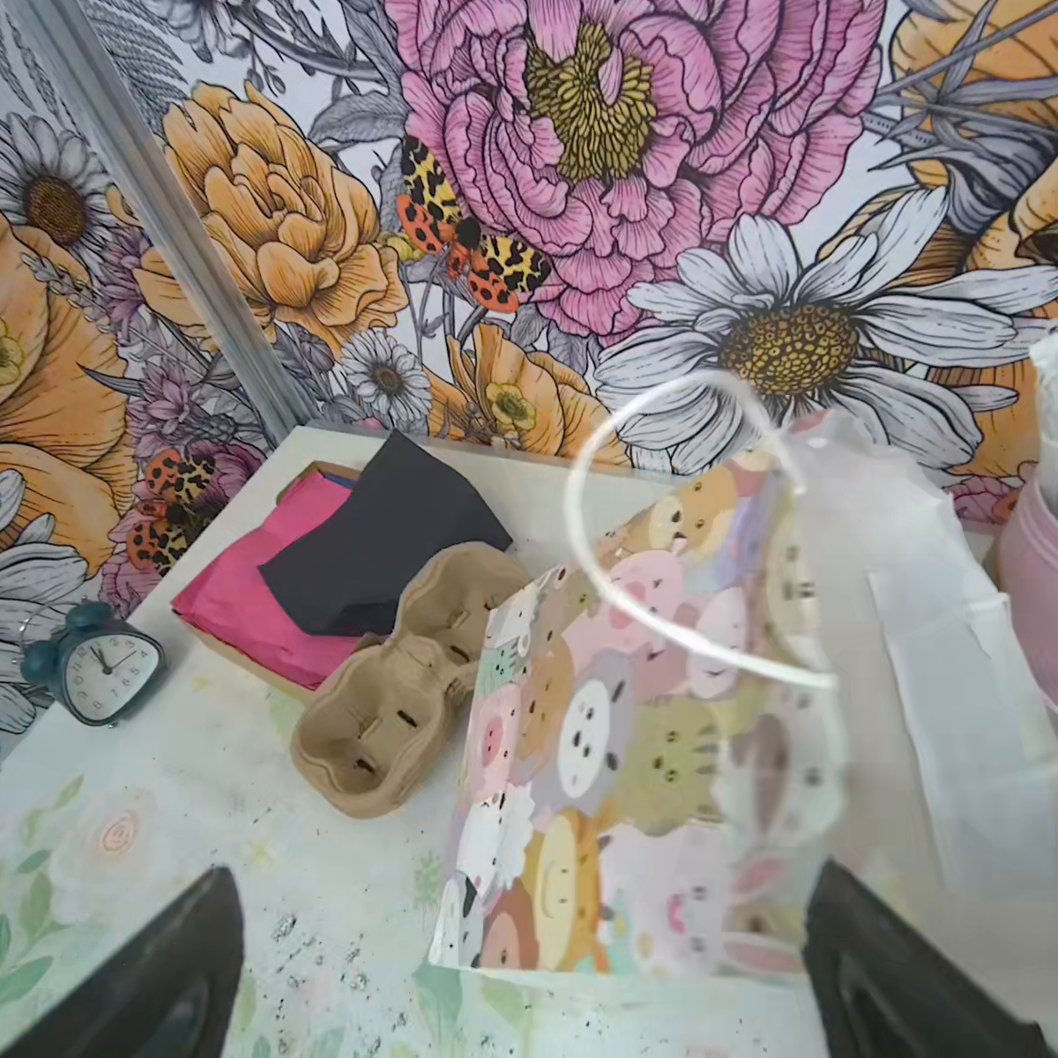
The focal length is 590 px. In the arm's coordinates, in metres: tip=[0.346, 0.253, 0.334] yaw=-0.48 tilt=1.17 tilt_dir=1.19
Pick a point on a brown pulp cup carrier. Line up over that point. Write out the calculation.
Brown pulp cup carrier: at (377, 725)
Spot straight below the gripper: (638, 1035)
Gap right in the picture ~ -0.181 m
Gap up in the picture ~ 0.188 m
Picture right, in the arm's axes = (cos(yaw), sin(yaw)) = (cos(-0.48), sin(-0.48)) = (0.887, -0.462)
Picture up, in the arm's axes = (-sin(yaw), cos(yaw)) = (0.462, 0.887)
Move = gap right * picture right + gap up * picture up = -0.181 * (0.887, -0.462) + 0.188 * (0.462, 0.887) = (-0.074, 0.250) m
New position = tip + move = (0.346, 0.253) + (-0.074, 0.250) = (0.272, 0.503) m
Distance to move = sqrt((-0.074)**2 + 0.250**2) = 0.261 m
Lined up before the move (within 0.02 m)? 0.261 >= 0.02, so no
